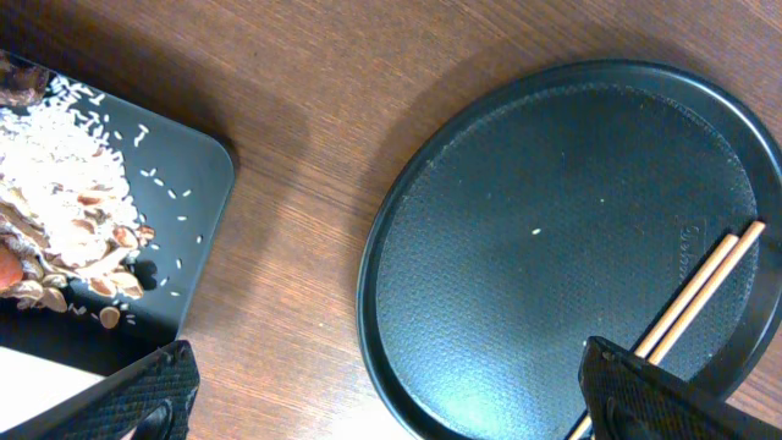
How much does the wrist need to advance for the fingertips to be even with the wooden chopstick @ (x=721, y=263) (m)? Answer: Approximately 0.220m
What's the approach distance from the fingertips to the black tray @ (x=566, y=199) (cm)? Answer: Approximately 22.1cm
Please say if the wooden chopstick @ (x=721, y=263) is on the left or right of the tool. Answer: Right
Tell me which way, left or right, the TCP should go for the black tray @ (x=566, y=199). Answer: Right
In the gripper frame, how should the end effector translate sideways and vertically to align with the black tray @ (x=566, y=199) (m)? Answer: Right: 0.139m, down: 0.052m
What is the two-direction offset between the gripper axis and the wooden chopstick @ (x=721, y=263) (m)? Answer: Right: 0.286m, down: 0.111m
